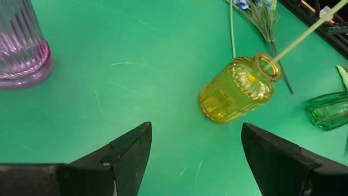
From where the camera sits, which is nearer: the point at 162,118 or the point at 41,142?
the point at 41,142

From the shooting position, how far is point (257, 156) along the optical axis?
8.2 cm

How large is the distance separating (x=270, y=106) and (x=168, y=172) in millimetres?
218

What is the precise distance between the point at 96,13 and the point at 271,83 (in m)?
0.244

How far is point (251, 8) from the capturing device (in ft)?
1.310

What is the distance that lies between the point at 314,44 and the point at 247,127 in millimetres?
570

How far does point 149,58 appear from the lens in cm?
24.8

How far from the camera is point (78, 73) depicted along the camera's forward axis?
7.85 inches

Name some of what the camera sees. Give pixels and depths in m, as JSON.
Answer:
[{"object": "yellow vase", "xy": [236, 89], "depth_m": 0.187}]

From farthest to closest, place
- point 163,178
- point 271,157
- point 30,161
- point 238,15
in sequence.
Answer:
point 238,15 → point 163,178 → point 30,161 → point 271,157

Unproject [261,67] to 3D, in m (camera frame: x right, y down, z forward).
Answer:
(0.086, -0.032, 0.175)

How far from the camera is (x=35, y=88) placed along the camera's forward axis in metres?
0.175

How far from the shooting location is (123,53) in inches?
9.22

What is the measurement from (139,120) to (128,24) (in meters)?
0.150

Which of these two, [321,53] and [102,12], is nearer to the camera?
[102,12]

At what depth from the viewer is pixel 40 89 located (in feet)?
0.580

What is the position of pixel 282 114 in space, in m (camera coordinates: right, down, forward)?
(0.191, 0.027, 0.311)

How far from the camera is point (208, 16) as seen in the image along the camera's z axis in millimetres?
350
